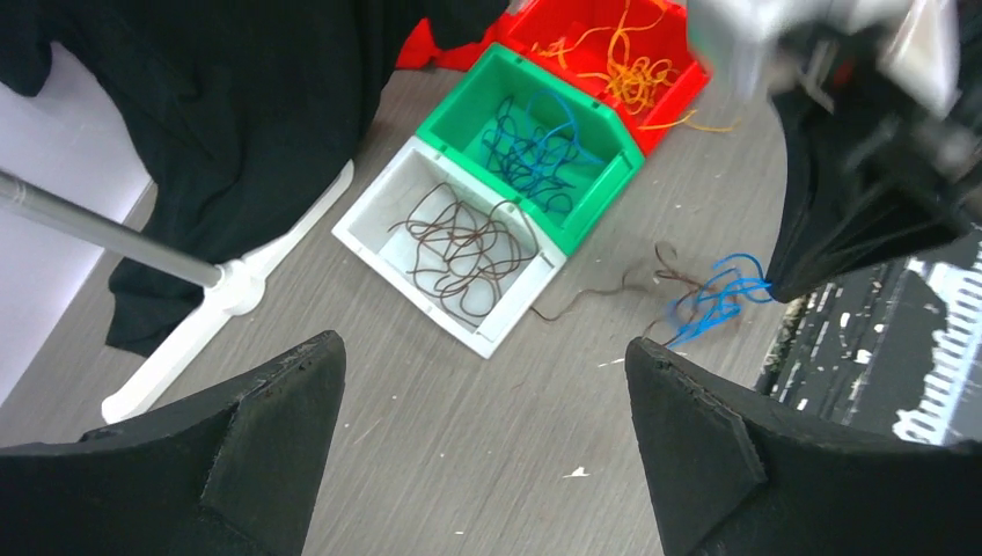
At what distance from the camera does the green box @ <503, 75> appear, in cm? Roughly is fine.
50 centimetres.
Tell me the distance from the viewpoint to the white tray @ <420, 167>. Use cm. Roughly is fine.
49 centimetres.
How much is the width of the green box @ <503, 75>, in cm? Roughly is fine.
12 centimetres.
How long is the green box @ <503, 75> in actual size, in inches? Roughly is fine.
7 inches.
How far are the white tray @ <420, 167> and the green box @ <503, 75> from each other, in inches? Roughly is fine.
5 inches.
